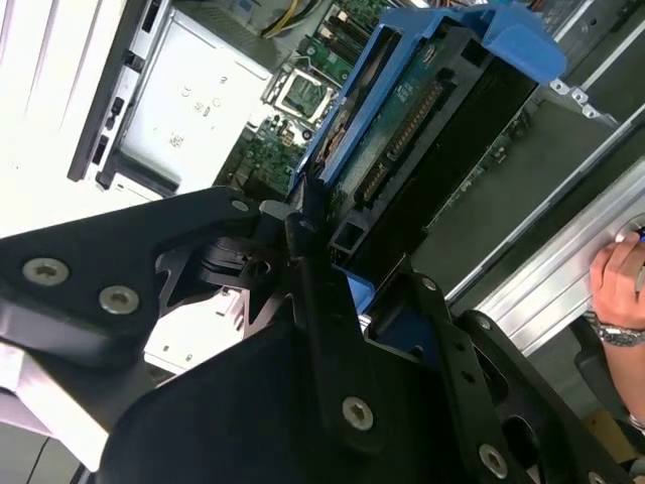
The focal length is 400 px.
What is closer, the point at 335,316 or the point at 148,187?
the point at 335,316

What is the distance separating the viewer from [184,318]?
2.041ft

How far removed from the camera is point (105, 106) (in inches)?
11.43

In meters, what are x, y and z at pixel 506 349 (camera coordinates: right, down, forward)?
(0.050, 0.030, 0.108)

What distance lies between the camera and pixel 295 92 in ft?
1.399

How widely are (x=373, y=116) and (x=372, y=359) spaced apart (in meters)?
0.085

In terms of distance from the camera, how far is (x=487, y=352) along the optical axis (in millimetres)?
109

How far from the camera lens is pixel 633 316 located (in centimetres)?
51.3

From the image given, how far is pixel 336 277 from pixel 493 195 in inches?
14.52

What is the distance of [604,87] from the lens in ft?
0.961

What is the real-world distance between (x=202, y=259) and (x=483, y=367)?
8.2 centimetres

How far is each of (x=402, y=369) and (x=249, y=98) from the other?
259 millimetres

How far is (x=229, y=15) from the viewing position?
0.400 metres

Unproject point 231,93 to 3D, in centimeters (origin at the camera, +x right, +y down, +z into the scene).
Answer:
(-6.6, -10.9, 29.5)

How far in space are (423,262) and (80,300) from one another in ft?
1.425

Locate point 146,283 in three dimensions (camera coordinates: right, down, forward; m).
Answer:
(-0.032, 0.008, 0.074)

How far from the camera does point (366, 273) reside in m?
0.129

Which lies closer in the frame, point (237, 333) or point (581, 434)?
point (581, 434)

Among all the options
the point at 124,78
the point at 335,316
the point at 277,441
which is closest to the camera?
the point at 277,441

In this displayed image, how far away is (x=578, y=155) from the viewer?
1.036 ft

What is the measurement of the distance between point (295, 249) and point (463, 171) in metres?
0.053

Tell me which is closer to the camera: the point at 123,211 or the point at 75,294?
the point at 75,294

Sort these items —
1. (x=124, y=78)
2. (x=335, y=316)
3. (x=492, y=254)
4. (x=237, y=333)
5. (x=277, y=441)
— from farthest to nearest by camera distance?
(x=237, y=333), (x=492, y=254), (x=124, y=78), (x=335, y=316), (x=277, y=441)
